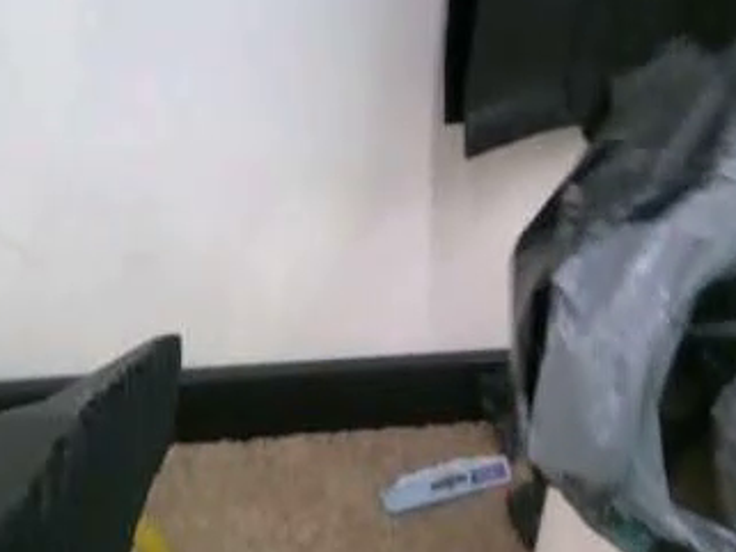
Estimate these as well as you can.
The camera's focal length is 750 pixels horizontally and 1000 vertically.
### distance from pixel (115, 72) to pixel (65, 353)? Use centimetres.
15.6 cm or so.

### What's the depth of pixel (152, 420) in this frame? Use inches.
That's 4.5 in.

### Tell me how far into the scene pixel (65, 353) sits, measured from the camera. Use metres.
I'd estimate 0.510 m.

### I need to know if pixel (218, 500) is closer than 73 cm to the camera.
Yes.

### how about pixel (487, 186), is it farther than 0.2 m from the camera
Yes.

